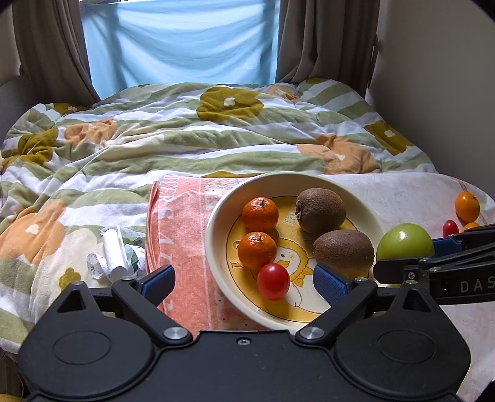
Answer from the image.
1. relative to the green apple, is the bowl located at (303, 303) down or up in the photo
Down
2. Given that the bowl located at (303, 303) won't move, must the green apple go left or right to reach it?
Left
3. Pretend the robot grabs the green apple and brings it to the red cherry tomato located at (274, 278). Does the gripper carry it left or right in the frame?
Left
4. Can you confirm whether the red cherry tomato located at (274, 278) is wider than 2 inches? (yes/no)
No
